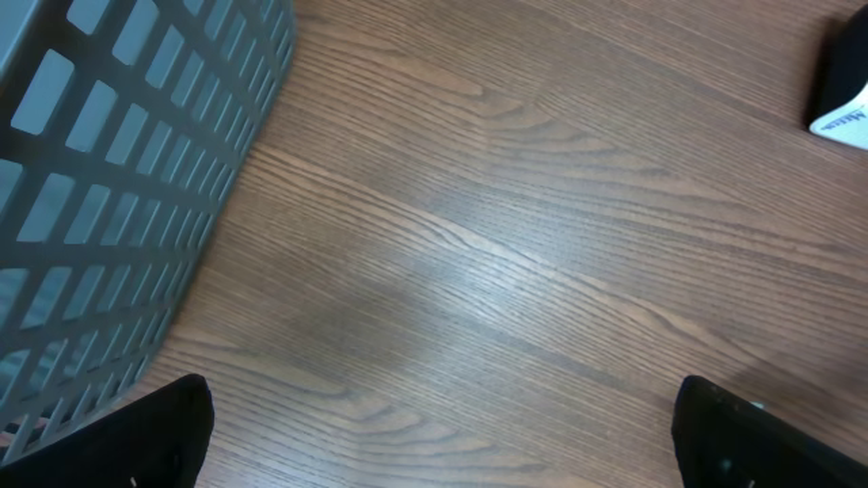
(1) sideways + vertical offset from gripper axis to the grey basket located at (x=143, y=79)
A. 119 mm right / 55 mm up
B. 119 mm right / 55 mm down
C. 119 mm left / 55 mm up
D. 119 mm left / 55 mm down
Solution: C.
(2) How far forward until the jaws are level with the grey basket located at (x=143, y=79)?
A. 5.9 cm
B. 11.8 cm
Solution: B.
